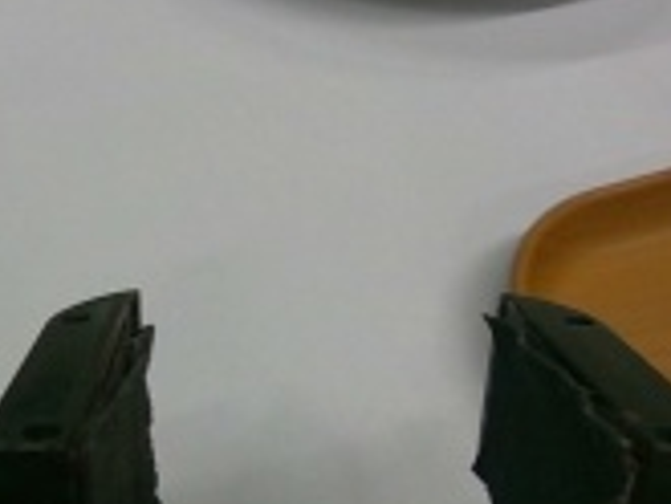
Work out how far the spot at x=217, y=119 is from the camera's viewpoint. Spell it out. Nine inches
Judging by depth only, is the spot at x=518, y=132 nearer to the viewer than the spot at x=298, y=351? No
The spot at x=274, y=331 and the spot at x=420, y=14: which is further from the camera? The spot at x=420, y=14
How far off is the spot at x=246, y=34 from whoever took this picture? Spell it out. Ten inches
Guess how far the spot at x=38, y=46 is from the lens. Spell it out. Ten inches
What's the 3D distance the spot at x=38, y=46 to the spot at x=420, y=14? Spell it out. Four inches
